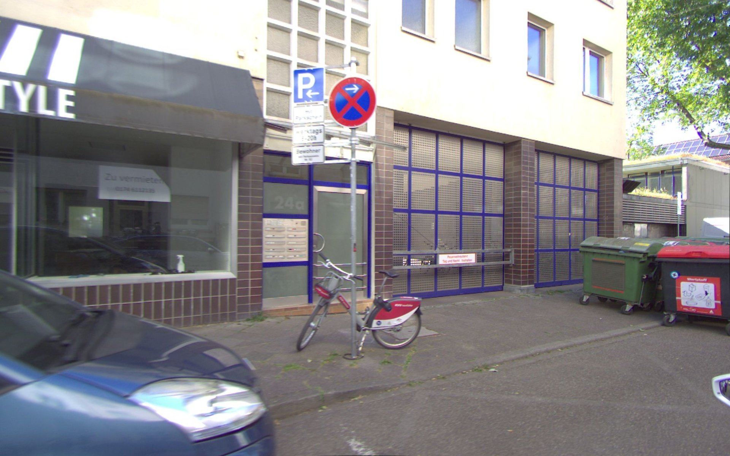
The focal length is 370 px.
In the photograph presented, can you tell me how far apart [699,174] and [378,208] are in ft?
114

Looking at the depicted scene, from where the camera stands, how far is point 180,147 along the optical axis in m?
8.22

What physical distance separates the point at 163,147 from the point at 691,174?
36.1 m

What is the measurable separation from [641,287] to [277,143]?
295 inches

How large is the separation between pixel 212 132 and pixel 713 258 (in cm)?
796

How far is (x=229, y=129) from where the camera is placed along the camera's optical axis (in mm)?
4469

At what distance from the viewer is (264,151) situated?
6.09 m

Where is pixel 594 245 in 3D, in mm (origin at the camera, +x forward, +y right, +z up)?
(7917, 4797, -304)

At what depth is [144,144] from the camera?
27.4 feet

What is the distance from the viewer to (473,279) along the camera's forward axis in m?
9.20

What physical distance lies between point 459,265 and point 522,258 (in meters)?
1.61

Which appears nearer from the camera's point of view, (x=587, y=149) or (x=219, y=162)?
(x=219, y=162)

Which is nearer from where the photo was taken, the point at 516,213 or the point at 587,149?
the point at 516,213

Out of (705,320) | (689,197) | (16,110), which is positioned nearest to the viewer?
(16,110)

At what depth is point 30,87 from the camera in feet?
11.7

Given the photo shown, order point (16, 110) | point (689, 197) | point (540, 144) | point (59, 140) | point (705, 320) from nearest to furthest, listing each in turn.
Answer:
point (16, 110)
point (705, 320)
point (59, 140)
point (540, 144)
point (689, 197)

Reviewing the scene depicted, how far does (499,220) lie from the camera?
31.2 feet

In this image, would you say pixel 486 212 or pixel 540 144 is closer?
pixel 486 212

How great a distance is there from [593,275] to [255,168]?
709 cm

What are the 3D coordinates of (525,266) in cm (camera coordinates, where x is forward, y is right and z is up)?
(929, 391, -84)

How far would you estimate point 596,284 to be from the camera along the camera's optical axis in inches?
311

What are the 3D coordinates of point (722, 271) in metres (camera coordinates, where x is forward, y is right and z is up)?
(6.14, 5.81, -0.65)

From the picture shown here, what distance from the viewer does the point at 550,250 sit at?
10.6 meters
